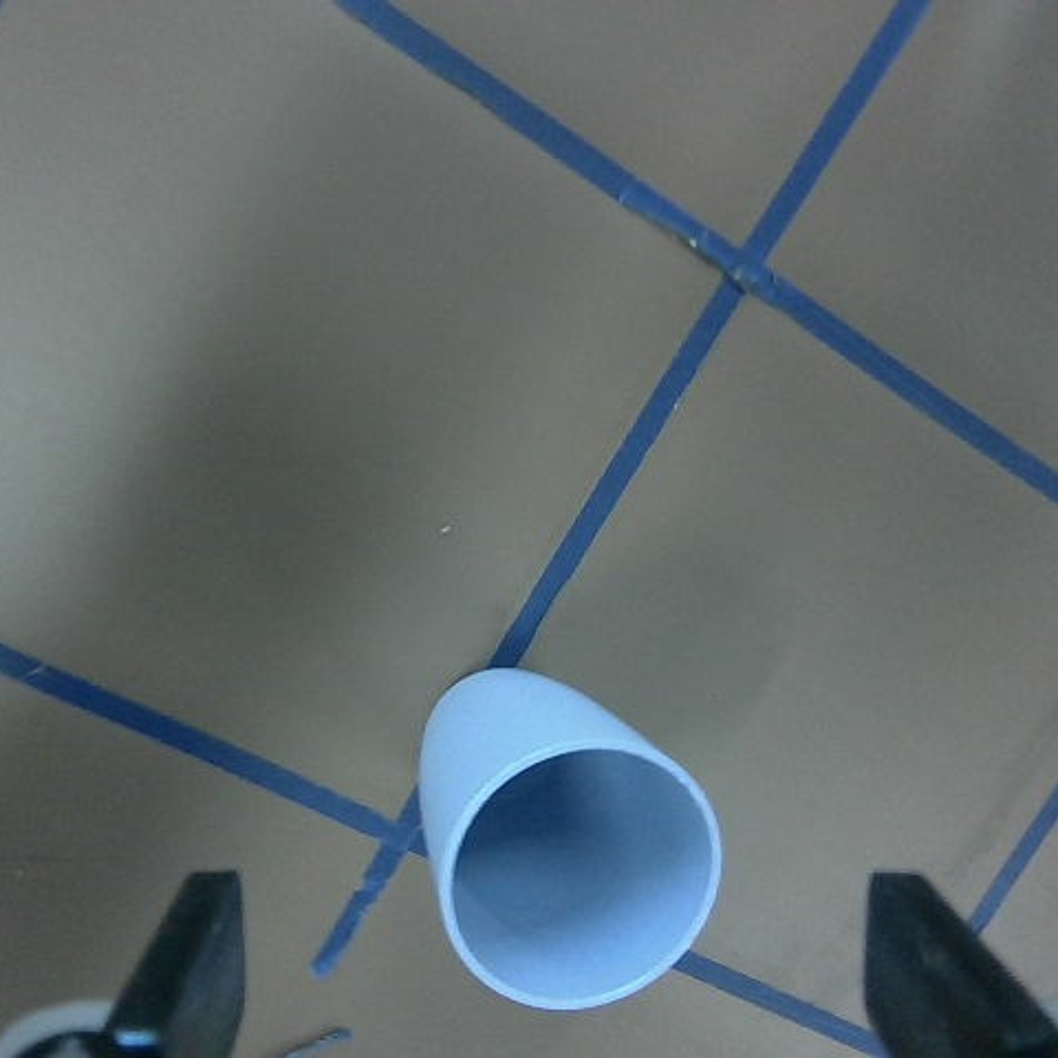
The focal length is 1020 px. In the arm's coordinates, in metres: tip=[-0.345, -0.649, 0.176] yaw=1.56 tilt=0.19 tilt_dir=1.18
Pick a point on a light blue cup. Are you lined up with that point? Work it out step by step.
Light blue cup: at (571, 836)
Spot straight below the gripper: (401, 591)
Gap right in the picture: about 0.054 m
Gap up in the picture: about -0.084 m
Picture right, in the arm's axes = (cos(yaw), sin(yaw)) = (cos(1.56), sin(1.56)) = (0.011, 1.000)
Picture up, in the arm's axes = (-sin(yaw), cos(yaw)) = (-1.000, 0.011)
Move = gap right * picture right + gap up * picture up = 0.054 * (0.011, 1.000) + (-0.084) * (-1.000, 0.011) = (0.085, 0.053) m
New position = tip + move = (-0.345, -0.649) + (0.085, 0.053) = (-0.260, -0.596) m
Length of the move = sqrt(0.085^2 + 0.053^2) = 0.100 m
Lined up (within 0.02 m)? 0.100 >= 0.02, so no
